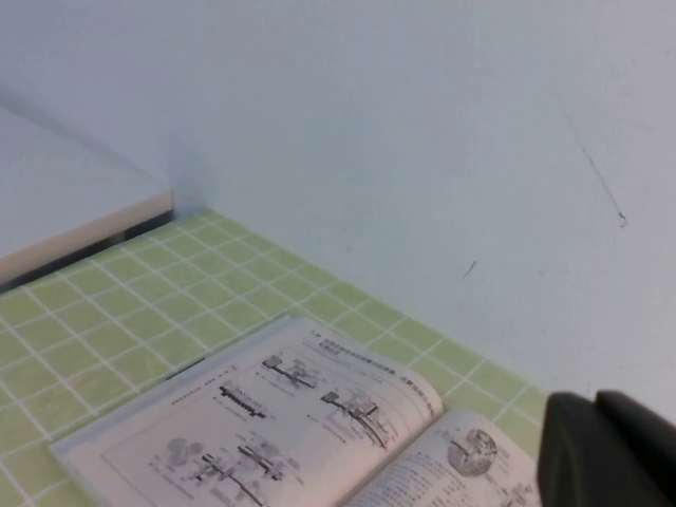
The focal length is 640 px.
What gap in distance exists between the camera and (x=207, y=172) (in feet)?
2.578

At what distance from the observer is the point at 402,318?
0.658m

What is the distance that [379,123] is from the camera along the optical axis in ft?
1.920

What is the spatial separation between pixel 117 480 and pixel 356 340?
25.3 centimetres

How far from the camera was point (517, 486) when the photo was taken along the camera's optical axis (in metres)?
0.472

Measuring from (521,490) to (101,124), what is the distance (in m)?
0.723

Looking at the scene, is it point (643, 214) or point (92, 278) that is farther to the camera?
point (92, 278)

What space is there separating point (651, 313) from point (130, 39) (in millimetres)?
647

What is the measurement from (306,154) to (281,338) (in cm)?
19.5

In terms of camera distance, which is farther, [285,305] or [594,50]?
[285,305]

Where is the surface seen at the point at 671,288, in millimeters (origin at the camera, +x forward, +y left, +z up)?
(481, -249, -16)

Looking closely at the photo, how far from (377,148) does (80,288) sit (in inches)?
13.15

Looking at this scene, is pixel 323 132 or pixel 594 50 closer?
pixel 594 50

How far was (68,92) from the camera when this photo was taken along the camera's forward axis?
0.927 meters

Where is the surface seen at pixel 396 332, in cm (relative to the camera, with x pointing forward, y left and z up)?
(63.9, -6.0, -6.5)

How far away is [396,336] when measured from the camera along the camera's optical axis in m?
0.634

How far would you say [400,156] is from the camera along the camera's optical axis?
0.586m

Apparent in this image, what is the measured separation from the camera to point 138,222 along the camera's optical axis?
0.865 meters

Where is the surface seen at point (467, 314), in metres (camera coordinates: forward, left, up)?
(0.612, -0.125, -0.045)

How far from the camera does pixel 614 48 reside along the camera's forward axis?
1.430 feet

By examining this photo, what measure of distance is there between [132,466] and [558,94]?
410 millimetres
